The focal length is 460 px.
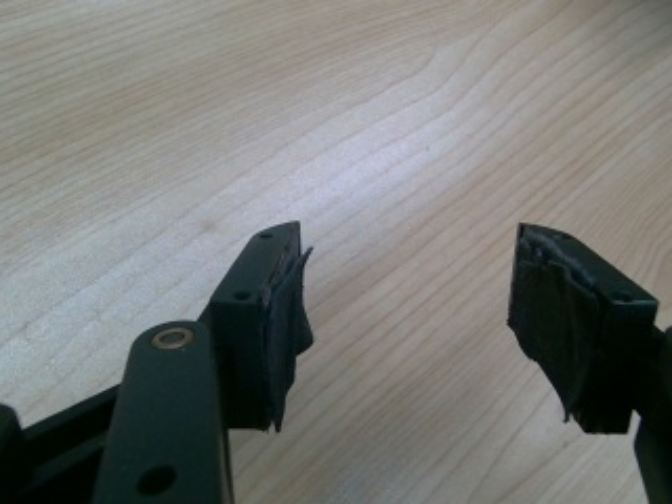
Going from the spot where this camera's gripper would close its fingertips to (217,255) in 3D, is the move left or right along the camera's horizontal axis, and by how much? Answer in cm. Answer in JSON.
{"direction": "left", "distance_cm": 5.2}

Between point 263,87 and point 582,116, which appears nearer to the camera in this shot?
point 263,87

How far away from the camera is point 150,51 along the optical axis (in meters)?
0.151

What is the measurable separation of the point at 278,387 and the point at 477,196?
0.365 feet

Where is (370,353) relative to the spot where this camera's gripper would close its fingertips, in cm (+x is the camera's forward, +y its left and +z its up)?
(2.6, 0.6, -2.5)

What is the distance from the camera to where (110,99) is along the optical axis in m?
0.144

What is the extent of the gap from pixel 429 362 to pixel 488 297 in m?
0.031

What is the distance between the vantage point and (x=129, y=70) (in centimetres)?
14.8

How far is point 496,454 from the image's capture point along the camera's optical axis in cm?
13.8

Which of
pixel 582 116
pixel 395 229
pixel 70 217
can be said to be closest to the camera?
pixel 70 217

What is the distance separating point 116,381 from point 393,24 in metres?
0.158

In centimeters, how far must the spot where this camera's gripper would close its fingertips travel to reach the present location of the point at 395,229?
4.2

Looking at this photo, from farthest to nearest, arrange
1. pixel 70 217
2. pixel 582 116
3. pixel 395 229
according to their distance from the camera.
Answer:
pixel 582 116 > pixel 395 229 > pixel 70 217

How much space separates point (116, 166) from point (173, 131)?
2.0cm

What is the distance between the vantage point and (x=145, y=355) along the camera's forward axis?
0.068 metres

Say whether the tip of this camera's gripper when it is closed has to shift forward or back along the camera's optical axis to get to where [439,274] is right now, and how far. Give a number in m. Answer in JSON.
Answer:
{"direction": "forward", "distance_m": 0.039}

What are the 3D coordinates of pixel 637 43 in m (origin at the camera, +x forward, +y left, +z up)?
(0.206, -0.143, 0.099)

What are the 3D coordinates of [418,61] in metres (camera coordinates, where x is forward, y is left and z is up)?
(0.175, -0.032, 0.074)

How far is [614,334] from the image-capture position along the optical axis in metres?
0.069

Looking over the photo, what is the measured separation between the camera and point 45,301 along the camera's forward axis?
0.408 ft

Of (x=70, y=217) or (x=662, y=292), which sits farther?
(x=662, y=292)

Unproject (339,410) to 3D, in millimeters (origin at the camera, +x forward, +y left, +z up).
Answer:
(132, -1, -46)

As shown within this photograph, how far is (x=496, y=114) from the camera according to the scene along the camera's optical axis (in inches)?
6.90

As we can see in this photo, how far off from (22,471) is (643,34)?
0.275 metres

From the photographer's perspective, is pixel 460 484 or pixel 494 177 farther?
pixel 494 177

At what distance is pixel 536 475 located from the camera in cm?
13.9

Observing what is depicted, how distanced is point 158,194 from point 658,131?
20.7 centimetres
